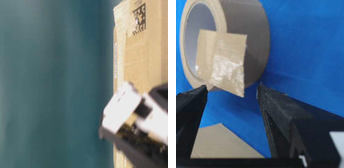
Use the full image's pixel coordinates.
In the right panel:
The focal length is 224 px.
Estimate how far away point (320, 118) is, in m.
0.079
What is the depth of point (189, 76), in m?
0.254
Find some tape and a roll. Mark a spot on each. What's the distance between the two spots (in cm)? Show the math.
Tape: pixel (222, 61), depth ≈ 19.2 cm
Roll: pixel (253, 39), depth ≈ 19.8 cm
Offset across the image ≈ 3.4 cm
Depth offset = 19.8 - 19.2 = 0.6 cm
Total distance = √(offset across the image² + depth offset²) = √(3.4² + 0.6²) = 3.5 cm
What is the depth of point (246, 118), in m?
0.245
